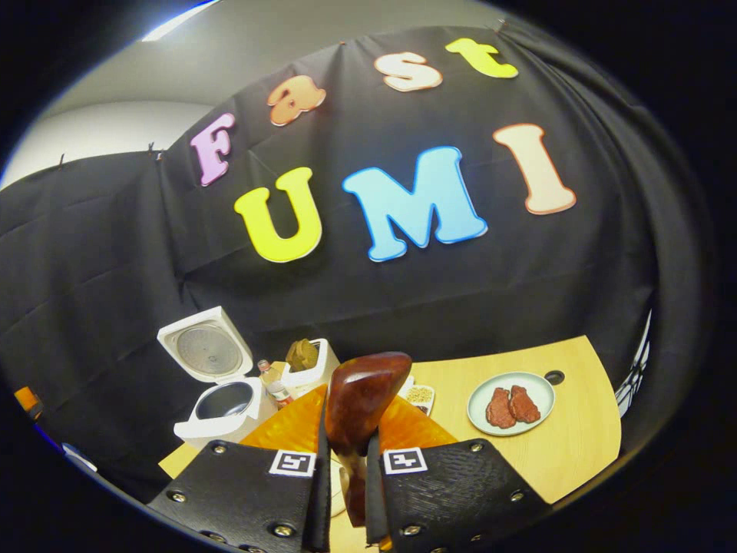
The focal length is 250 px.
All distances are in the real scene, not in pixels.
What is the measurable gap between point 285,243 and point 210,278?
404mm

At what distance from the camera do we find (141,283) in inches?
31.97

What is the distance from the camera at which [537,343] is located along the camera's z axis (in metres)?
0.617

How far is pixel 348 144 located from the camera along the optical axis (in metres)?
0.607

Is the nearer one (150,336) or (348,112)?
(348,112)

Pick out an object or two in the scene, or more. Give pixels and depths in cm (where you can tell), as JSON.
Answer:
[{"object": "open cooker", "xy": [222, 411], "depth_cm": 51.2}, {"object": "holder", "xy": [310, 365], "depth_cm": 56.7}, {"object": "glossy brown wooden spoon", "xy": [364, 399], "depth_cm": 7.5}, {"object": "small bottle", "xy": [275, 392], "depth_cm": 53.8}, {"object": "table", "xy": [575, 453]}]

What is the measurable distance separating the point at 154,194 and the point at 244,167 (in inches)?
23.33

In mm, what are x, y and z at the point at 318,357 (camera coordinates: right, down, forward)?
(-126, 240, 602)

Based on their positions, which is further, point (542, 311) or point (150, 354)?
point (150, 354)

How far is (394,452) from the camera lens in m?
0.065

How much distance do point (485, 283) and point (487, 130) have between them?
0.479 metres

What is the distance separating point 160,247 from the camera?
2.650ft

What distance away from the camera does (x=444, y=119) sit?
1.676 ft

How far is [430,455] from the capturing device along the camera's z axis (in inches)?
2.39

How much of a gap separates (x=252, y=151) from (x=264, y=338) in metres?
0.793

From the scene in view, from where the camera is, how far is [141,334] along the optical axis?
0.789m

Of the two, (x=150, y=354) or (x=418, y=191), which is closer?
(x=418, y=191)

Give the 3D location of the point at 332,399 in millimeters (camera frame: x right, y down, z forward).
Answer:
(-12, 51, 79)
